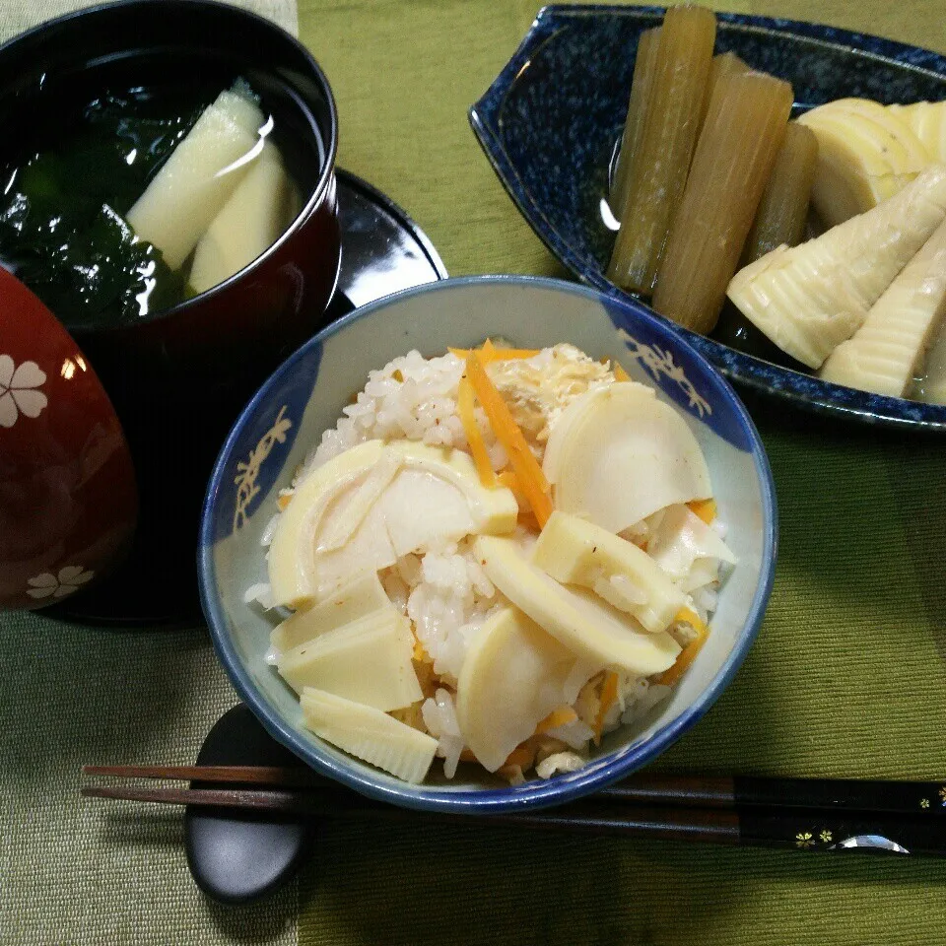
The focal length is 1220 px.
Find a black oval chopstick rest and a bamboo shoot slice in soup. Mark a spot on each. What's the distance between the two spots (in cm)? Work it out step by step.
Black oval chopstick rest: pixel (243, 834), depth: about 25.0 cm
Bamboo shoot slice in soup: pixel (197, 177), depth: about 28.6 cm
Gap in the image plane: about 14.5 cm
Depth gap = 28.6 - 25.0 = 3.6 cm
Straight-line distance = sqrt(gap in the image plane^2 + depth gap^2) = sqrt(14.5^2 + 3.6^2) = 14.9 cm
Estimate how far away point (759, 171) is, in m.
0.310
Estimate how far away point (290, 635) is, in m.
0.244
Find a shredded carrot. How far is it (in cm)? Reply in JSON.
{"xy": [511, 440], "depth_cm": 25.2}
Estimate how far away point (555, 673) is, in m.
0.233
